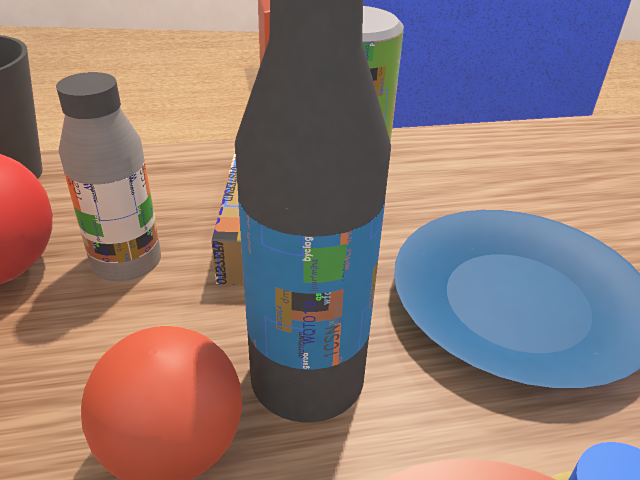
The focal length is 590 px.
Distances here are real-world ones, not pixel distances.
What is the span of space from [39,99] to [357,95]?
2504 mm

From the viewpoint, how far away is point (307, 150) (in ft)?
0.656

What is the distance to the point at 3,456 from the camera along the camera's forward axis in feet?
0.885

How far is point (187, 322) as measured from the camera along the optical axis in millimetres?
339

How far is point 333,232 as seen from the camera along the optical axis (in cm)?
21.8

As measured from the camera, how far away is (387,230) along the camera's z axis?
414 millimetres

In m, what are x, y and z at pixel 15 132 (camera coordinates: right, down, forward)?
(-0.213, -0.075, 0.412)

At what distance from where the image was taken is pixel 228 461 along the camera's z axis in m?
0.271

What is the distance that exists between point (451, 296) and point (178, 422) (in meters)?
0.191

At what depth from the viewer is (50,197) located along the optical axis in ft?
1.422

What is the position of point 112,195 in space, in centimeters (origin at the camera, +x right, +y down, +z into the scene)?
(-11.5, -2.5, 32.7)

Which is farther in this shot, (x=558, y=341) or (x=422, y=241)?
(x=422, y=241)

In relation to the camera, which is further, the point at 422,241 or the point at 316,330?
the point at 422,241

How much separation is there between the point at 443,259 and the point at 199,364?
0.632ft

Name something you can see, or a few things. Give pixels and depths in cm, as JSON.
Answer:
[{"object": "plate", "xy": [523, 297], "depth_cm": 35.8}, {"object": "ball", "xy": [161, 405], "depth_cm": 22.3}]

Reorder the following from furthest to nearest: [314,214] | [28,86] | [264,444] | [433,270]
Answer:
1. [28,86]
2. [433,270]
3. [264,444]
4. [314,214]

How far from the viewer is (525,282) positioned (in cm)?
36.8

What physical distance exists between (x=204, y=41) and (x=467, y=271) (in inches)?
111.52
